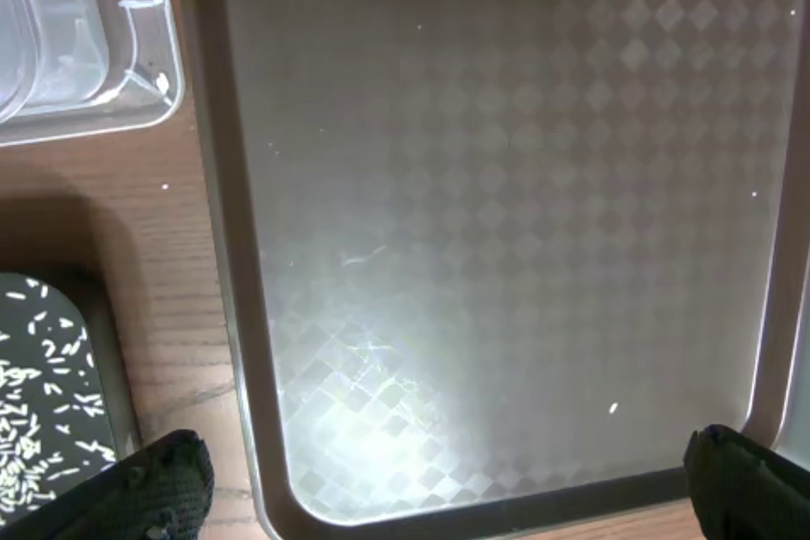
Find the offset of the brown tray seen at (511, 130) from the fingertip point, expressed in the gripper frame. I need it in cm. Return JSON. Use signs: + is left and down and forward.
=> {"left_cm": -3.1, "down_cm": -1.4, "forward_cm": 18.6}
